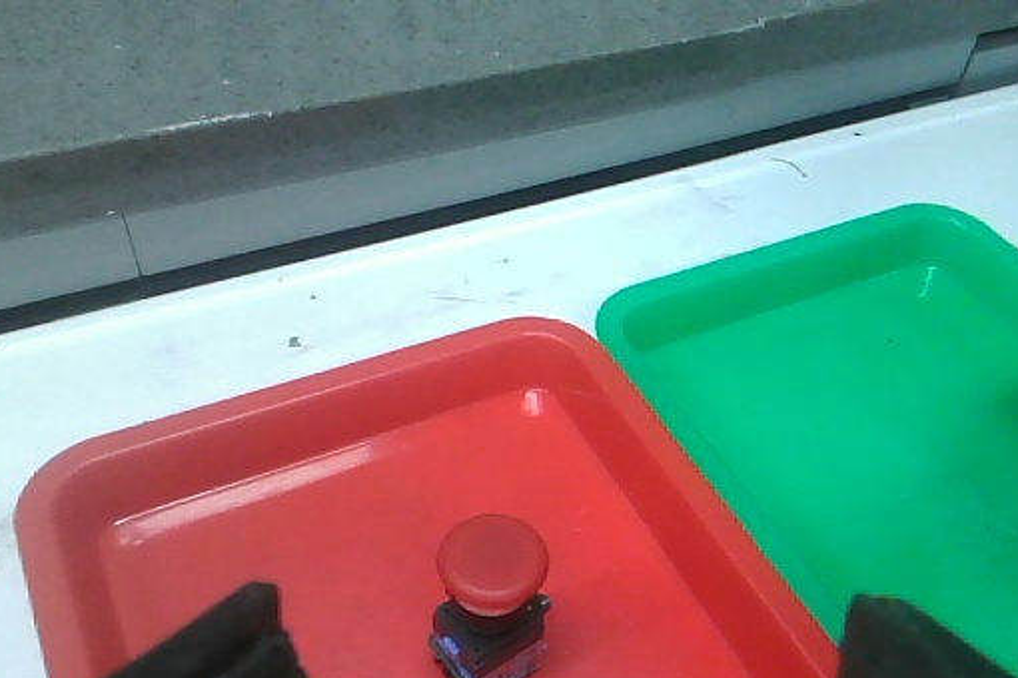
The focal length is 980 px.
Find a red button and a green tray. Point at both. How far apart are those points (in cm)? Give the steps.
Red button: at (494, 559), depth ≈ 33.3 cm
Green tray: at (925, 427), depth ≈ 50.3 cm
Difference in the image plane ≈ 21.1 cm
Depth difference = 50.3 - 33.3 = 17.0 cm
Distance = √(difference in the image plane² + depth difference²) = √(21.1² + 17.0²) = 27.1 cm
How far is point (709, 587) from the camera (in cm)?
40.9
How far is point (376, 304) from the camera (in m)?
0.528
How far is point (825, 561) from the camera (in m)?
0.440
